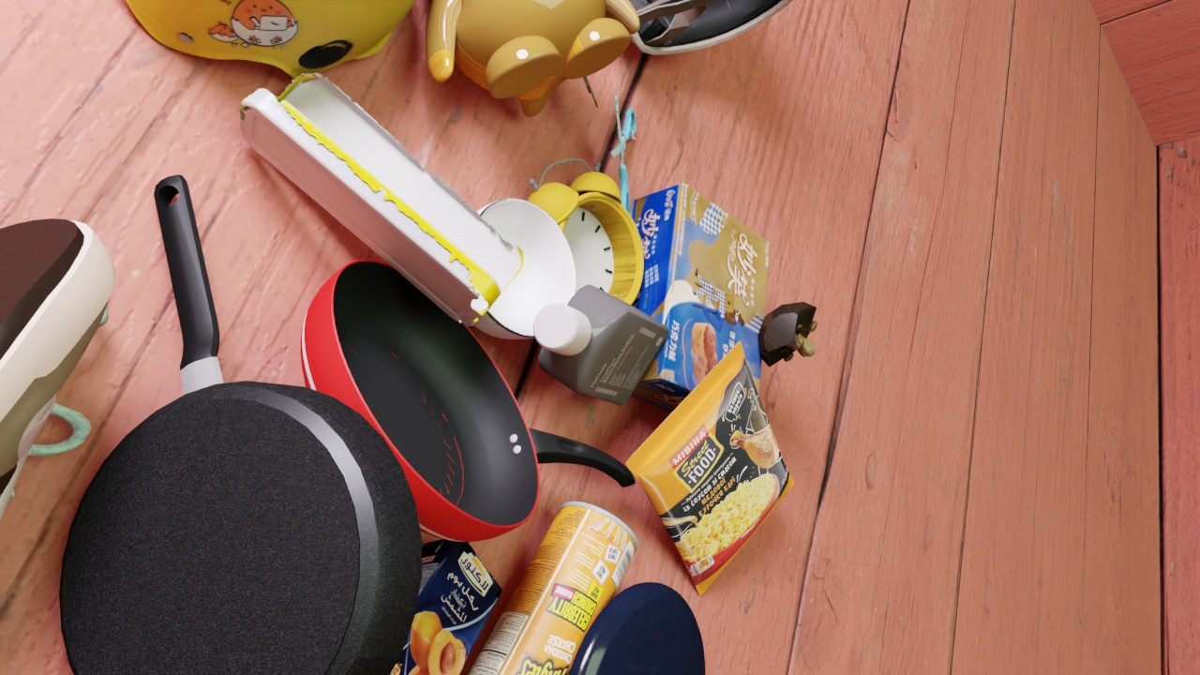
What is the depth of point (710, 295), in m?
0.839
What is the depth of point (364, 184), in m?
0.550
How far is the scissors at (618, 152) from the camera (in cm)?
84.1
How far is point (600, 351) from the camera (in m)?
0.687
